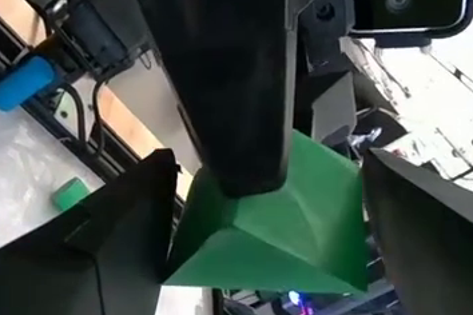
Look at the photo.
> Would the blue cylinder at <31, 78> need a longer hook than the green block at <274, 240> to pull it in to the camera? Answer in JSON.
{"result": "yes"}
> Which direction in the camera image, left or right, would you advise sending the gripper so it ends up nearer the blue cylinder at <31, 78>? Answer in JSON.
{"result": "left"}
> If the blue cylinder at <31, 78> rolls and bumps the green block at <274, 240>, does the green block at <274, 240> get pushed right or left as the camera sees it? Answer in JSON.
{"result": "right"}
